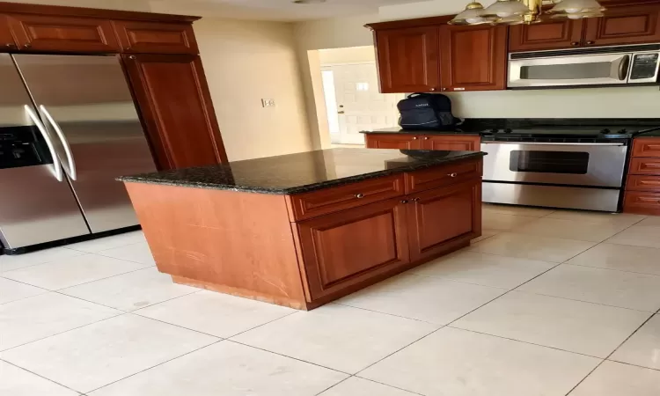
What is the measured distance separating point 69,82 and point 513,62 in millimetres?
3836

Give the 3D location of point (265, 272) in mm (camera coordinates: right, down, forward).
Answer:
(-357, 411, 2350)

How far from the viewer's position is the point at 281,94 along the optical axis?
6094 millimetres

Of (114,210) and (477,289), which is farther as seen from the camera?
(114,210)

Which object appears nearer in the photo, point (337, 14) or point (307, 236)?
point (307, 236)

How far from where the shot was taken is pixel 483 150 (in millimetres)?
3955

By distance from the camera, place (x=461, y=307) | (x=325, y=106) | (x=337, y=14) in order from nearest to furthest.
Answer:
(x=461, y=307) → (x=337, y=14) → (x=325, y=106)

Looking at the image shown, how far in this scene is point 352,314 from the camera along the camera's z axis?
2.20 m

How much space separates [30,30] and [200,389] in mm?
3157

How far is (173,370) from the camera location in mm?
1865

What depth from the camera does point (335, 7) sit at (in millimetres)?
4770

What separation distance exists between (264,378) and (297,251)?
64cm

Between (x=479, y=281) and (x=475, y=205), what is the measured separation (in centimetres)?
65

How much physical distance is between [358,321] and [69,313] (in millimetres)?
1708

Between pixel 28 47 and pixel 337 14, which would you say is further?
pixel 337 14

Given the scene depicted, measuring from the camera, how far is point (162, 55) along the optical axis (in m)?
3.91

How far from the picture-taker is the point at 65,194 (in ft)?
11.9

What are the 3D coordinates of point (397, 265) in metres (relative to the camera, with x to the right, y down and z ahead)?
(0.40, 0.40, 2.55)

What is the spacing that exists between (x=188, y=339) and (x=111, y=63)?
8.71 ft

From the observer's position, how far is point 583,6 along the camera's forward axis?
2.09 m

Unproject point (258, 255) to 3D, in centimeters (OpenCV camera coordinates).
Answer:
(-39, 32, 234)

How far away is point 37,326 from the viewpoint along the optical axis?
7.80 ft

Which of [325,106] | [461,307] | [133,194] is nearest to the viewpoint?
[461,307]
